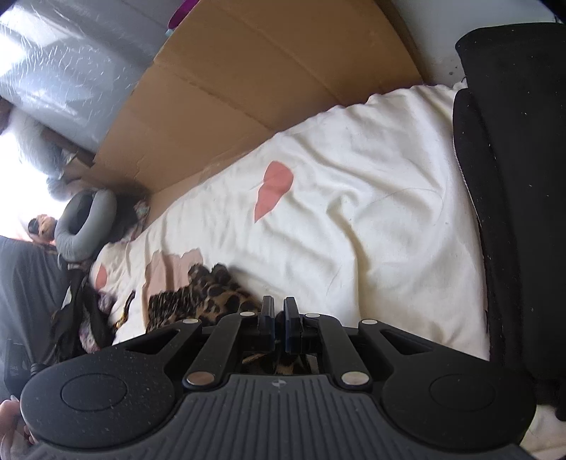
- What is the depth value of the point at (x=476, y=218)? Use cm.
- 13 cm
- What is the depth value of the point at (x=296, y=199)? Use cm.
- 26 cm
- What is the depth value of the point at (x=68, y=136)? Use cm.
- 53 cm
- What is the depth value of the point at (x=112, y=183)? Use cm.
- 67 cm
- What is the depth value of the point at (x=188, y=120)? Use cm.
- 37 cm
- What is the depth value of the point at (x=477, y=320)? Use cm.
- 12 cm
